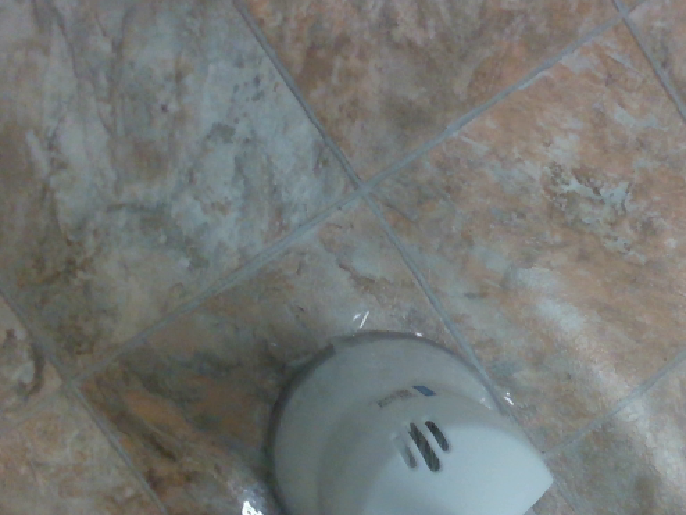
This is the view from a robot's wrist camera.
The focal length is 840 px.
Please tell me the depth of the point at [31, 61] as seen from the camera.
Around 36.2 centimeters.
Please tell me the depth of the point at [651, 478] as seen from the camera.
Around 40.7 centimeters.
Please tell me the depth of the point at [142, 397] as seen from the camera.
Around 37.0 centimeters.
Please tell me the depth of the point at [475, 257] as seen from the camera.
Around 39.2 centimeters.
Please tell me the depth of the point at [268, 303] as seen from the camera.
Around 37.8 centimeters.
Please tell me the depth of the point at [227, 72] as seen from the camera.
Around 37.4 centimeters.
